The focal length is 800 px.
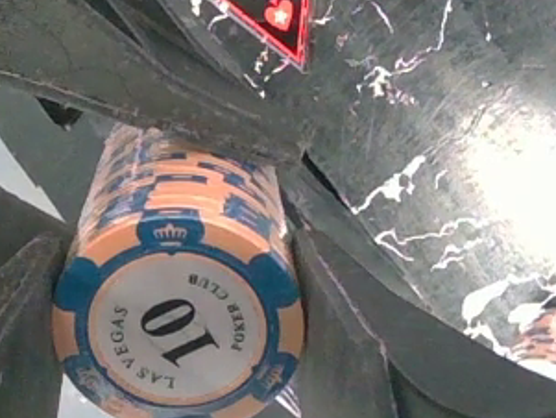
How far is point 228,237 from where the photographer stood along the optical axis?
12.1cm

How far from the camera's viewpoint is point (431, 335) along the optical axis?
0.095m

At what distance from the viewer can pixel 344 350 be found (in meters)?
0.090

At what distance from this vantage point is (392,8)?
37.0cm

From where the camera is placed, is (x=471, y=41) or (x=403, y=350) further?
(x=471, y=41)

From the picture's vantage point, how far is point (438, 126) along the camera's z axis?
1.222 ft

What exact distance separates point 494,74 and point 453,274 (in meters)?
0.093

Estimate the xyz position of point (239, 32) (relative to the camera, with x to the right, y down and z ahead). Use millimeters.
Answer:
(-20, -91, 406)

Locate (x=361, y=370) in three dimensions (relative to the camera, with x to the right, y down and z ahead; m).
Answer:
(0.008, 0.017, 0.086)

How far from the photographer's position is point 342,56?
0.385 m

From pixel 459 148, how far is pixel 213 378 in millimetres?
262

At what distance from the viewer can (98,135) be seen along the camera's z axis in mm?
456

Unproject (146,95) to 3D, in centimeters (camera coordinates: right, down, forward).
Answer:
(-2.2, -1.9, 13.0)

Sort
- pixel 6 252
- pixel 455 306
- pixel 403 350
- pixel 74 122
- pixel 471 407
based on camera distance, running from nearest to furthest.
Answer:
1. pixel 471 407
2. pixel 403 350
3. pixel 6 252
4. pixel 455 306
5. pixel 74 122

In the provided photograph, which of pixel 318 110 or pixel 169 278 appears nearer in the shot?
pixel 169 278

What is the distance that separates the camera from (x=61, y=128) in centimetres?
46.9

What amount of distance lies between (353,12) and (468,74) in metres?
0.061

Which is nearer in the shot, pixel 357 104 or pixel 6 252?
pixel 6 252

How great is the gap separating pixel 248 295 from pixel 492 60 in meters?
0.263

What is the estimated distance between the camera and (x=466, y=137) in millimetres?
368

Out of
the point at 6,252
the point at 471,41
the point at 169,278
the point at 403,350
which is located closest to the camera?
the point at 403,350

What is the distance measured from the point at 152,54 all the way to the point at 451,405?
0.087m

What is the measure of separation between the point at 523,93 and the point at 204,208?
0.864 ft
